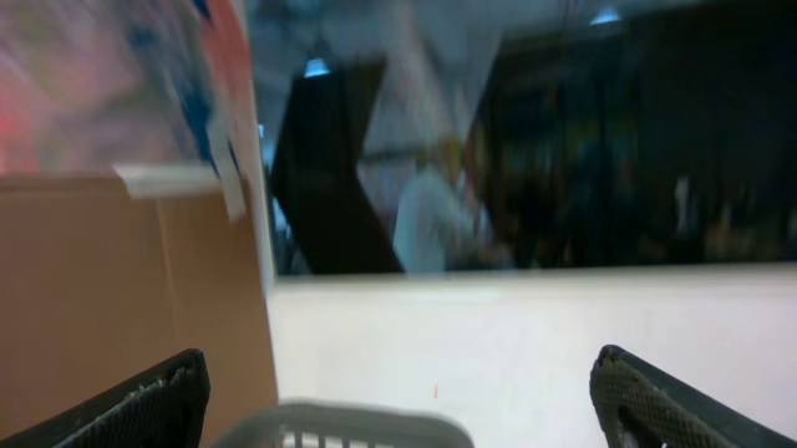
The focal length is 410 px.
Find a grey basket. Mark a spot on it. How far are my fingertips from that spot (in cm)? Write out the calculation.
Where the fingertips would meet: pixel (396, 367), depth ≈ 9.5 cm
Grey basket: pixel (303, 424), depth ≈ 51.9 cm
Forward = object depth - fingertip depth = 51.9 - 9.5 = 42.4 cm
Right of the fingertips ≈ -12.5 cm
Down from the fingertips ≈ 22.5 cm
Distance = √(forward² + right² + down²) = √(42.4² + (-12.5)² + 22.5²) = 49.6 cm
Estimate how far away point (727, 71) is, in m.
0.59
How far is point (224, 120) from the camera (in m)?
0.75
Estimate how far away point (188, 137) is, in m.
0.67
